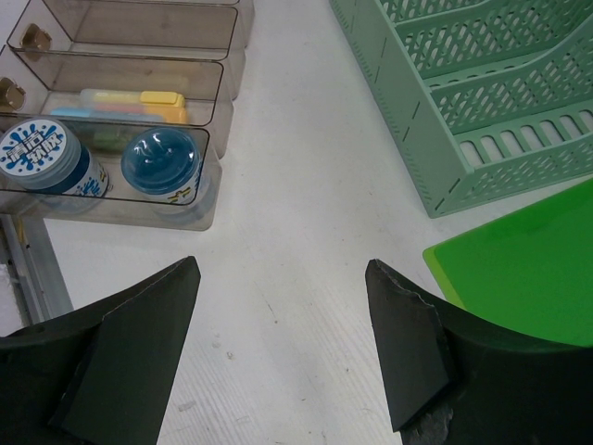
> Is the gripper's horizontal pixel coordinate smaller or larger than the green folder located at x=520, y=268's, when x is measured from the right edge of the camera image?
Larger.
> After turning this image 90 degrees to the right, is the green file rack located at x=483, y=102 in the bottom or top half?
Bottom.
